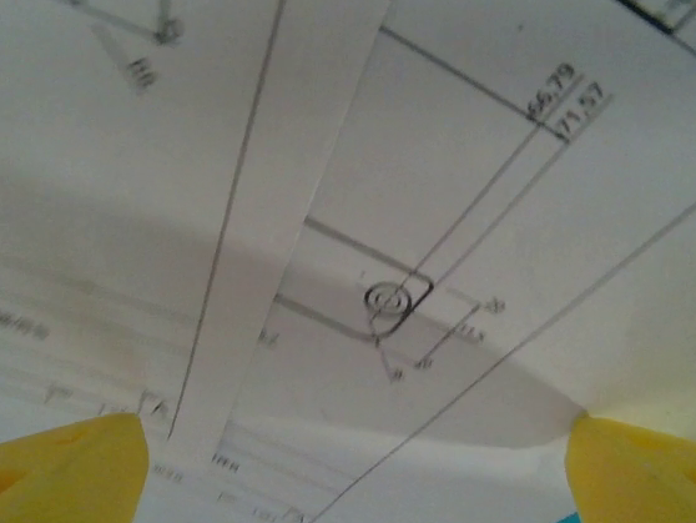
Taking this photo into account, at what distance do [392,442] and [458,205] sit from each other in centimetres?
6.3

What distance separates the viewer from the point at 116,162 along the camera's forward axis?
0.248 ft

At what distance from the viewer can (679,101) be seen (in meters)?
0.06

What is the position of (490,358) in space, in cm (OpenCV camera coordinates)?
(2.6, 1.8, 8.9)

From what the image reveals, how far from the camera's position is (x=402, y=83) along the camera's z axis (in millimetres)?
61

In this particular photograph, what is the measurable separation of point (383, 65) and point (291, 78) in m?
0.01

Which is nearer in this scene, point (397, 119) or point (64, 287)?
point (397, 119)

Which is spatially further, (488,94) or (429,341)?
(429,341)

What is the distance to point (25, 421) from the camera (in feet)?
0.43

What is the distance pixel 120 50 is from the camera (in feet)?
0.21

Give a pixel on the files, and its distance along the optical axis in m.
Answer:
[454,197], 0.070 m

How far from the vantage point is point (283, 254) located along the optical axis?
8.1 centimetres

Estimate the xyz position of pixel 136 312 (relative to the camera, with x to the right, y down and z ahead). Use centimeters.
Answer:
(-4.1, 1.0, 9.7)

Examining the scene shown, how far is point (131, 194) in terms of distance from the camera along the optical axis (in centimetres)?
7.9

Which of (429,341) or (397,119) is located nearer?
(397,119)

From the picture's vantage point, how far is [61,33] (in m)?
0.06
